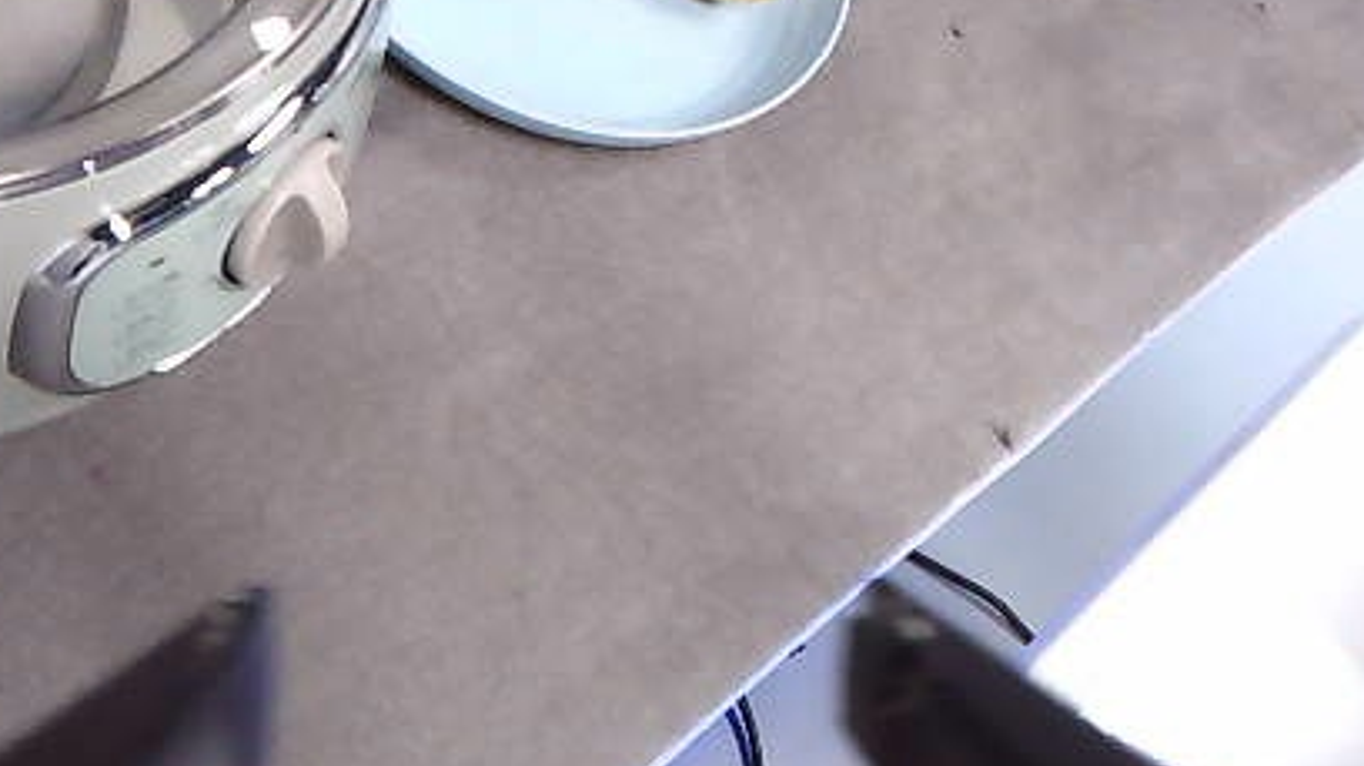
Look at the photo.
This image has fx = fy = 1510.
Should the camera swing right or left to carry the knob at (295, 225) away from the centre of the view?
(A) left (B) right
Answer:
(B)
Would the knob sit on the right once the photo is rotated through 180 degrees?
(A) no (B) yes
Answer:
(B)
